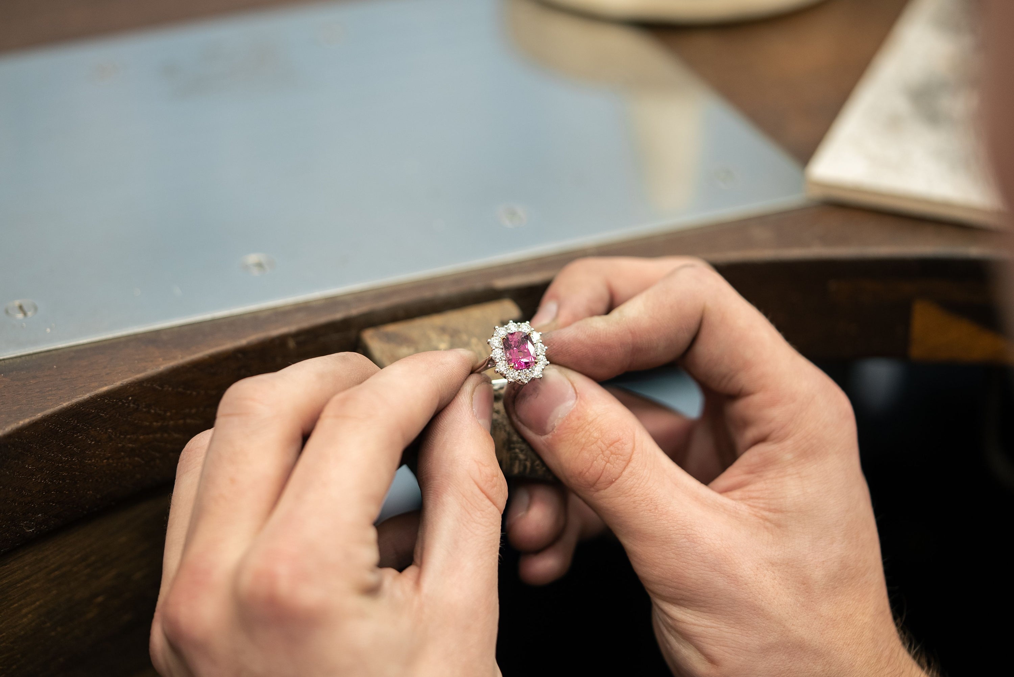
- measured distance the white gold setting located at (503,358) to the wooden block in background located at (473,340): 3.1 cm
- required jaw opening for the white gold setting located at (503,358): 1.4 cm
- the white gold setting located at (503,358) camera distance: 29.0 cm
